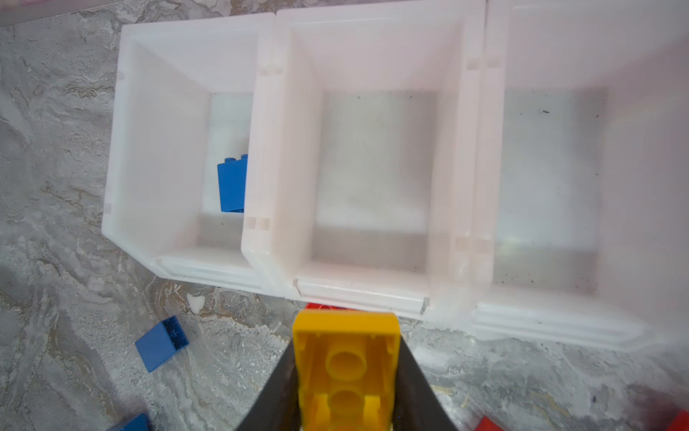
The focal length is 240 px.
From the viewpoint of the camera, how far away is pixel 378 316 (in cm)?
7.2

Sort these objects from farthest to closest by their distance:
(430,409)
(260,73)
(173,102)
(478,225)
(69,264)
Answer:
(69,264) > (173,102) > (260,73) > (478,225) > (430,409)

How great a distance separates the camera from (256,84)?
5.95 inches

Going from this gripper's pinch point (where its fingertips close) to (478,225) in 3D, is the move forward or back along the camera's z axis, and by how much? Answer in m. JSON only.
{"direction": "forward", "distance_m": 0.030}

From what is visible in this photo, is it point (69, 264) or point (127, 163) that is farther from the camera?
point (69, 264)

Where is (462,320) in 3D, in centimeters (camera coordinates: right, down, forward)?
(7.7, 6.9, 16.2)

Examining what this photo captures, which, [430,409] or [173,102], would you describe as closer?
[430,409]

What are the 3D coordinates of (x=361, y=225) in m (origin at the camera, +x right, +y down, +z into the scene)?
(0.013, 0.013, 0.212)

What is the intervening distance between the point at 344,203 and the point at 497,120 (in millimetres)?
127

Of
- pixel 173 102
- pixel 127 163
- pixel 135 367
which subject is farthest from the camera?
pixel 135 367

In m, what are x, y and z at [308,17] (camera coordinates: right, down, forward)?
(-0.023, -0.108, 0.145)

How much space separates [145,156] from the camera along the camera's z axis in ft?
0.604

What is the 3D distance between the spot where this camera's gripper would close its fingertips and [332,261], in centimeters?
12.1

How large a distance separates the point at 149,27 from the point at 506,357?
35.1 cm

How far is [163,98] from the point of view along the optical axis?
0.196 metres

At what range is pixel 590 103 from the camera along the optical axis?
18.2cm

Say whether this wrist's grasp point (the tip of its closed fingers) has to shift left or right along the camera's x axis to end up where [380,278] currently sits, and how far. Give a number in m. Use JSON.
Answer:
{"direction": "right", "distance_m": 0.027}

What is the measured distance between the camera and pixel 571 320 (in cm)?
14.6

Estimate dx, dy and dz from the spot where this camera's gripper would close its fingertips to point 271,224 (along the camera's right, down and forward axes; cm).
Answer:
(-4.4, -4.3, 5.1)

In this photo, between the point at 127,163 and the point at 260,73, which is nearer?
the point at 260,73

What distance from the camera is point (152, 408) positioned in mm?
250

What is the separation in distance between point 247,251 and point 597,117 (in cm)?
26.6

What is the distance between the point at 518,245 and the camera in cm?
18.9

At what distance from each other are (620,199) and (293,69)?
23.5 centimetres

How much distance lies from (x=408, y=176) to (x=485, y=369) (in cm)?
15.7

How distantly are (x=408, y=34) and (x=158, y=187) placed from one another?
0.697 feet

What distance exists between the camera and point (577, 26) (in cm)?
13.1
